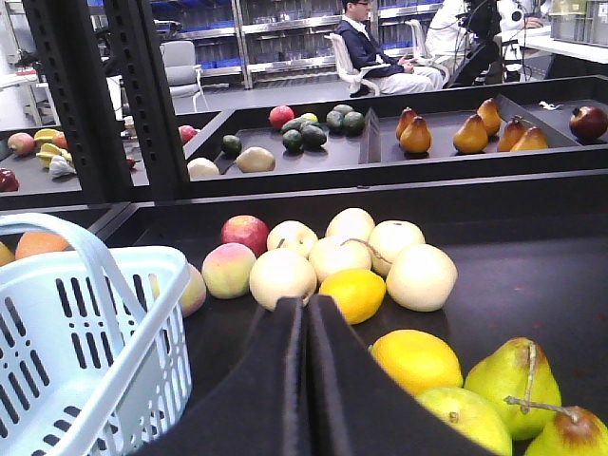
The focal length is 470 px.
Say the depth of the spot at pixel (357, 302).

~544 mm

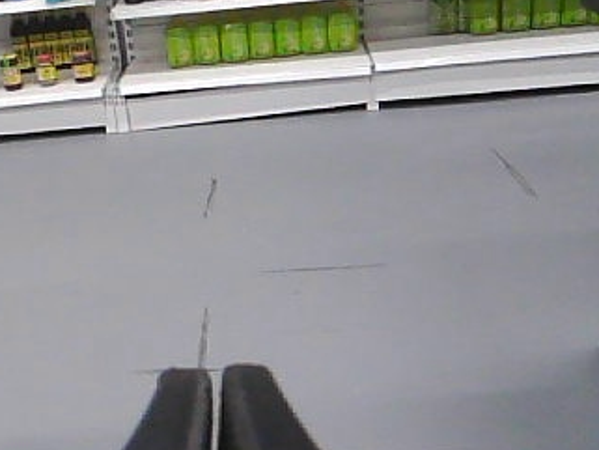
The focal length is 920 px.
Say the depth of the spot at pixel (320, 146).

~2928 mm

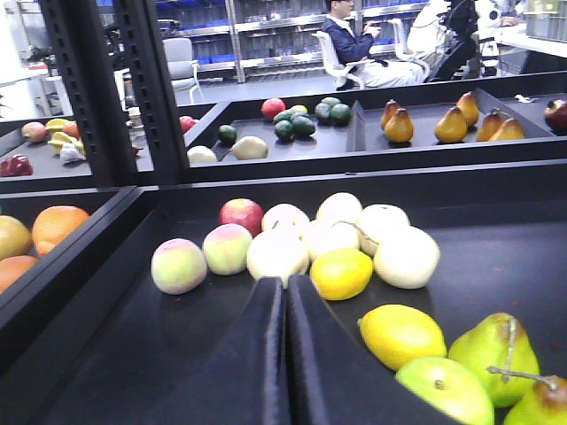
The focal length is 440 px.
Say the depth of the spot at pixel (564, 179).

~748 mm

